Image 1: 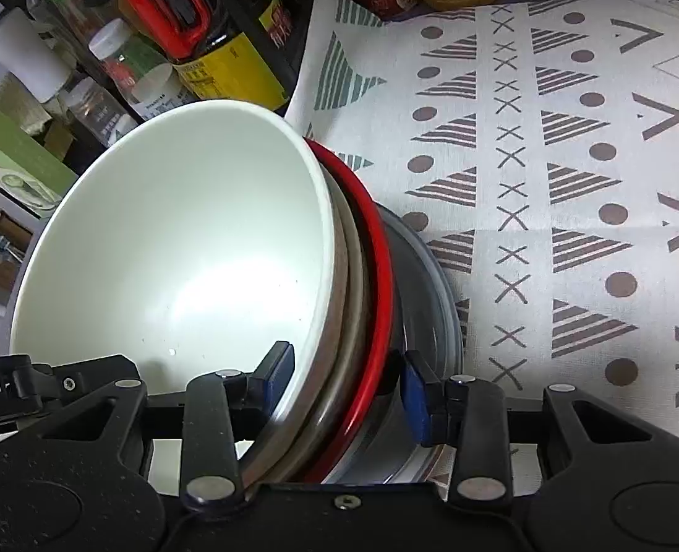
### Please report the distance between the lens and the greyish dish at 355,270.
Its depth is about 122 mm.

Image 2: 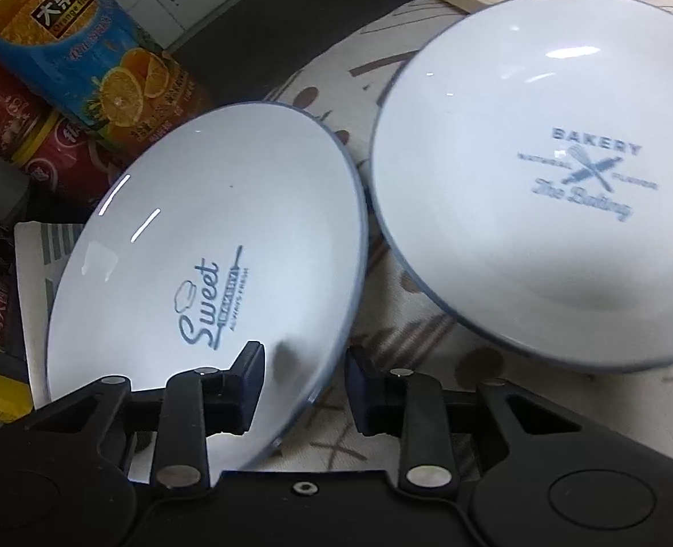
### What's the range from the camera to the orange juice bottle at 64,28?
Approximately 173 mm.

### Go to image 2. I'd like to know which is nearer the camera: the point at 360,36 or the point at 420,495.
Closer: the point at 420,495

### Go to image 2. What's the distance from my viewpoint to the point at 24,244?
About 224 mm from the camera.

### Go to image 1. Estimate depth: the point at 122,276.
Around 186 mm.

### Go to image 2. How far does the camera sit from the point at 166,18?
That's 273 mm.

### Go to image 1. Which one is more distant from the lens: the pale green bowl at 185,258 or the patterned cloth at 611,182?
Probably the patterned cloth.

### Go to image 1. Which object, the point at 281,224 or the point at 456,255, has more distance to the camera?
the point at 456,255

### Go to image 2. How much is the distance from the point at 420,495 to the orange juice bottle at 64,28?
Approximately 263 mm.

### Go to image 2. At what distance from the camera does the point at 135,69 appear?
Estimated at 220 mm.

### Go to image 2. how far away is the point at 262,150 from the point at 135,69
Around 108 mm.

